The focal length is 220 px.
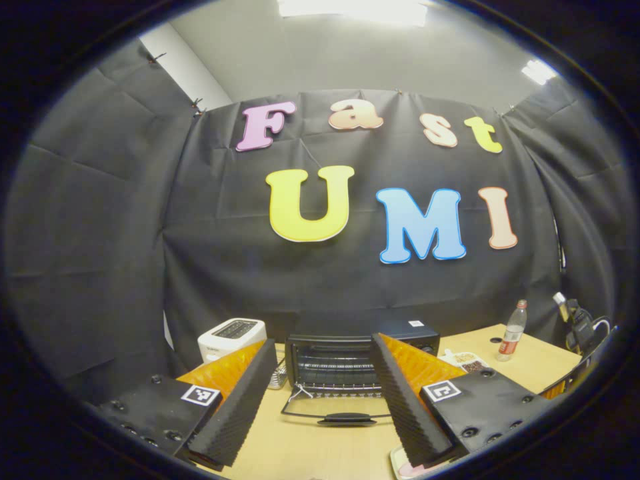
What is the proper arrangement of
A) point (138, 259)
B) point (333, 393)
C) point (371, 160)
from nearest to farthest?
point (333, 393) < point (138, 259) < point (371, 160)

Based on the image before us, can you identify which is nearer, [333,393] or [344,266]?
[333,393]

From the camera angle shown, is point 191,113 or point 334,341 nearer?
point 334,341

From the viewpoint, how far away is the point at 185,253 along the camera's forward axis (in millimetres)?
792

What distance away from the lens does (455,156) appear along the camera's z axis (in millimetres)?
820

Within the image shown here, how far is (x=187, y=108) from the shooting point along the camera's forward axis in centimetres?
101.9

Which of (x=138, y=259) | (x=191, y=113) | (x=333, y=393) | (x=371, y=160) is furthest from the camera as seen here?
(x=191, y=113)

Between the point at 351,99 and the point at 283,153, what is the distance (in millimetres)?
598

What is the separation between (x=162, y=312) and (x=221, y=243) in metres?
0.446

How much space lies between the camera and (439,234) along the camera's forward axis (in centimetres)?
75.5

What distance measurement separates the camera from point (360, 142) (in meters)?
0.883

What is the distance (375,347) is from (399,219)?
72.3cm

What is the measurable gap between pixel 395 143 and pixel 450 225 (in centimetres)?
49.3

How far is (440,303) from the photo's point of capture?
2.316ft

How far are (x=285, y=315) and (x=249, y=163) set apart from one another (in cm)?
77.4

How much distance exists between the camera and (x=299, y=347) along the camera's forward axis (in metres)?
0.445

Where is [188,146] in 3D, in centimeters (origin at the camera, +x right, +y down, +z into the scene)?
(-75.9, -62.3, 95.3)

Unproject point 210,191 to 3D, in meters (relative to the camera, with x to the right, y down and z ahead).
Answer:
(-0.500, -0.254, 0.862)

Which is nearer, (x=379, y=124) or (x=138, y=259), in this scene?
(x=138, y=259)

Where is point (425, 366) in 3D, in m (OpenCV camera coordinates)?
(0.058, 0.078, 0.086)

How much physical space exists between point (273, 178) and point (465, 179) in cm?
87.9

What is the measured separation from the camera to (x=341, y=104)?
978 millimetres

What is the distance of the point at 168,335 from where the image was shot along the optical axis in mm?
708
